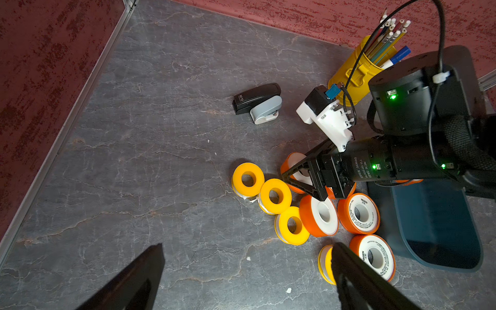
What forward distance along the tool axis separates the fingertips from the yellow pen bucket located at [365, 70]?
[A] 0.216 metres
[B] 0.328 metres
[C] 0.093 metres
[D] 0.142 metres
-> B
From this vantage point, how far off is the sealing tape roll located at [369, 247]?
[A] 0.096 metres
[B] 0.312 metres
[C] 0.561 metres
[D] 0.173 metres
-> B
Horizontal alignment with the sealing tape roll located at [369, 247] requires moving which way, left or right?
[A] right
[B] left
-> A
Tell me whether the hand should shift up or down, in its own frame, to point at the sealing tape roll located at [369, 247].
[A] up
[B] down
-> B
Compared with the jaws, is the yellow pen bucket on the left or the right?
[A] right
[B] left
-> A
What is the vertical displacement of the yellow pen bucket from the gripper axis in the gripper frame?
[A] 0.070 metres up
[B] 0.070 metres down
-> A
